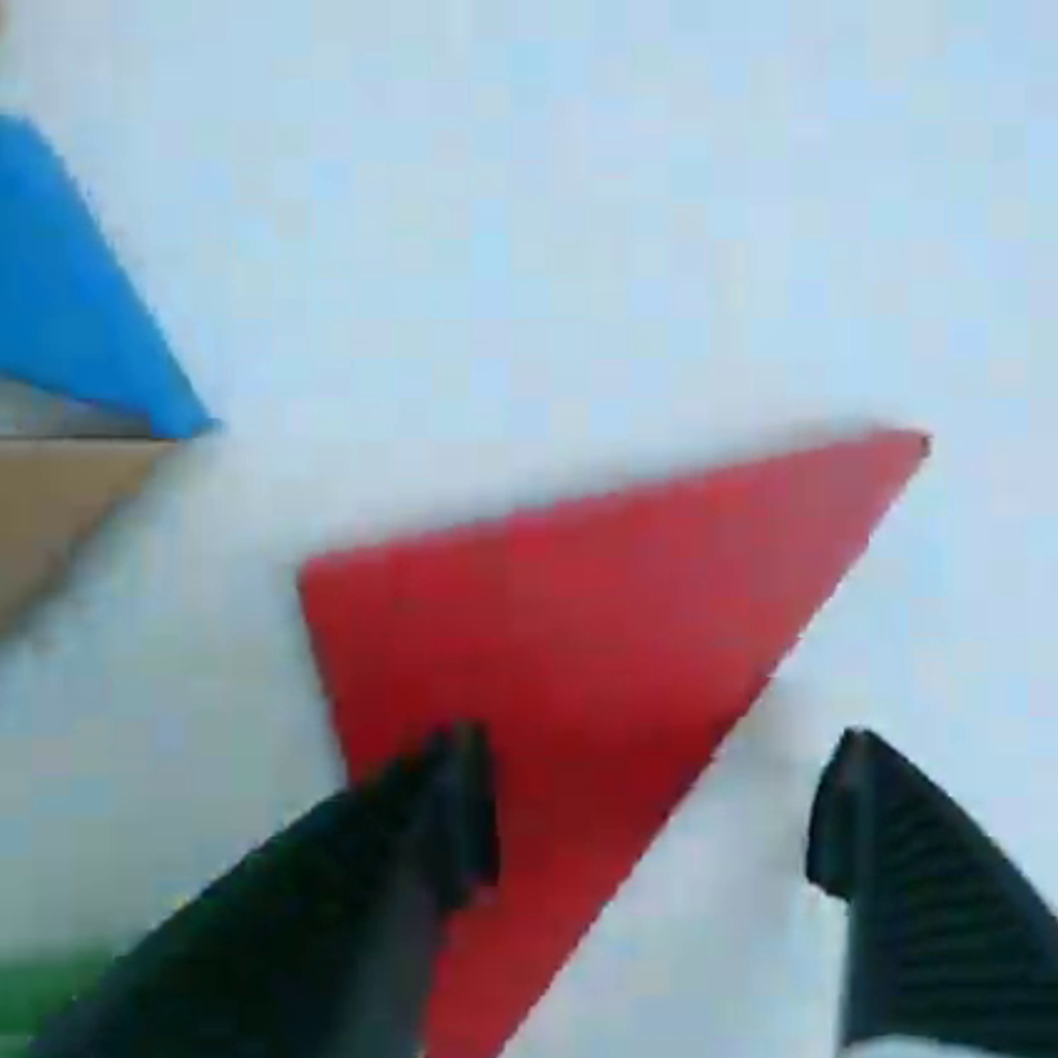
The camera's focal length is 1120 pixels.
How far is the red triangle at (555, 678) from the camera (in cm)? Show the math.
Actual span ≈ 4.6 cm
Edges: (371, 545), (696, 780)
Span in the image = √((696 − 371)² + (780 − 545)²) = 401 px
Depth = focal length × actual span / span in the image = 1120 × 4.6 / 401 = 12.8 cm
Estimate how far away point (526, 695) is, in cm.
12.5
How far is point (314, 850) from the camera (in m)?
0.10
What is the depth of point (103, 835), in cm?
12.8
